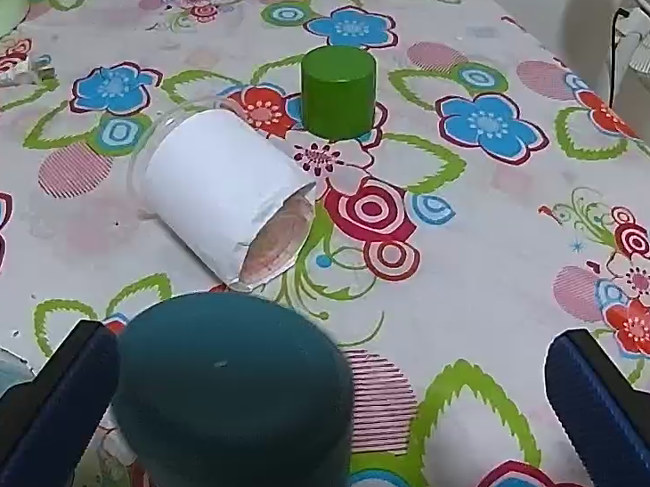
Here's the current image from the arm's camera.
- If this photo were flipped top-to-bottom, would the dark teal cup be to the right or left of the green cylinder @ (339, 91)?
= left
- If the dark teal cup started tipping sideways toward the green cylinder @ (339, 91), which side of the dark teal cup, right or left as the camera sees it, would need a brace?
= right
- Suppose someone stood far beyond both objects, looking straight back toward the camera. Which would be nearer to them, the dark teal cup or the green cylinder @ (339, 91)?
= the green cylinder
